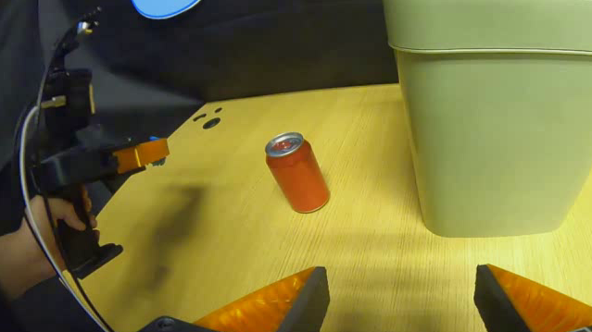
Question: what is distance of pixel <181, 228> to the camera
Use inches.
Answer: I'd say 19.2 in.

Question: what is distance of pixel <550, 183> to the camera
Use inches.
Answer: I'd say 7.4 in.

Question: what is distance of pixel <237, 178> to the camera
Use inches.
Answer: I'd say 21.5 in.

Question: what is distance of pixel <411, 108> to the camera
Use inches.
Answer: I'd say 8.2 in.

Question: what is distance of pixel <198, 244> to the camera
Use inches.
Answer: I'd say 17.4 in.

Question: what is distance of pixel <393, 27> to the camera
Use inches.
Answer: I'd say 6.6 in.

